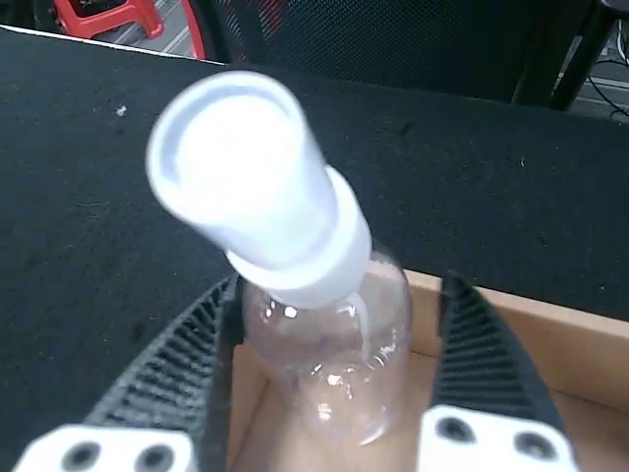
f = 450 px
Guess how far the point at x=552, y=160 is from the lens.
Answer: 9.0 inches
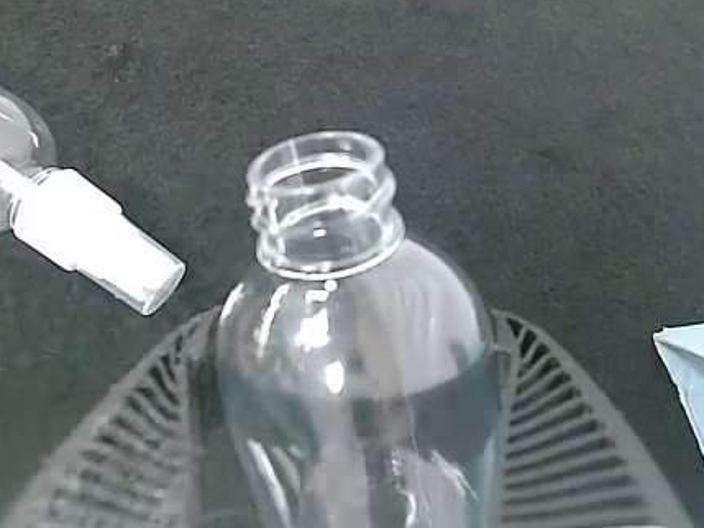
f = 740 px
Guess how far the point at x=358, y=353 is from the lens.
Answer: 4.6 inches
